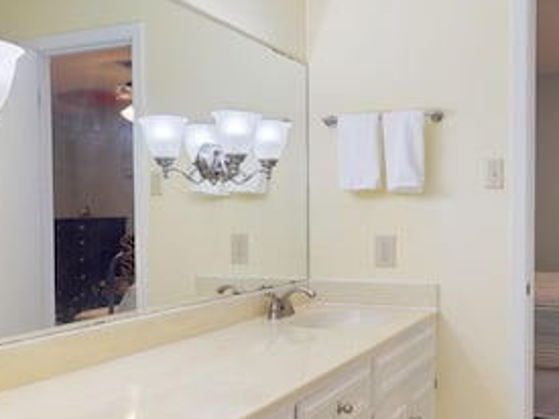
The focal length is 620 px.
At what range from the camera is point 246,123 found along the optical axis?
2.38 m

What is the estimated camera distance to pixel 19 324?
1.54 meters

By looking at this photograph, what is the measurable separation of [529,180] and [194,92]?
1.28 metres

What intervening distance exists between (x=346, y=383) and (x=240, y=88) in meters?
1.21

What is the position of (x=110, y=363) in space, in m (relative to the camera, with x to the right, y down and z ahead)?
(-0.44, 0.41, 1.70)

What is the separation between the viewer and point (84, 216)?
1778 mm

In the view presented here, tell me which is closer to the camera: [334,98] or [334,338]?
[334,338]

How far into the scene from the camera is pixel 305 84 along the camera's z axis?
108 inches

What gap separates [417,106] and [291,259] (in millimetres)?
822

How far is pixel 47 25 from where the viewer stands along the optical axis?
1.67 metres

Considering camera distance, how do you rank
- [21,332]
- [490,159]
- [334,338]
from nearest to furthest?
[21,332], [334,338], [490,159]

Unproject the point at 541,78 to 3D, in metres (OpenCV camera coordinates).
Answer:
(2.52, -1.26, 5.72)

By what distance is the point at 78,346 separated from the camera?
1633mm

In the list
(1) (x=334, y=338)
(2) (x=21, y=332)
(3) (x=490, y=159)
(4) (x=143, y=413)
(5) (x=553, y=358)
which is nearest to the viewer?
(4) (x=143, y=413)

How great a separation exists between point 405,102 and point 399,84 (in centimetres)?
8

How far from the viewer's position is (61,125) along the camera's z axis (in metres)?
1.74

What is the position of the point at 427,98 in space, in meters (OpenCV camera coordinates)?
(0.61, -0.45, 2.48)

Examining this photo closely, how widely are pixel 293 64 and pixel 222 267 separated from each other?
95 centimetres

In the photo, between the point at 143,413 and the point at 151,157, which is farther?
the point at 151,157

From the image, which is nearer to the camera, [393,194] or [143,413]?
[143,413]

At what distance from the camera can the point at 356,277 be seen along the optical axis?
262cm

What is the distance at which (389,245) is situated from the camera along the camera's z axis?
8.34 feet

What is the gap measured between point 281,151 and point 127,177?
80cm
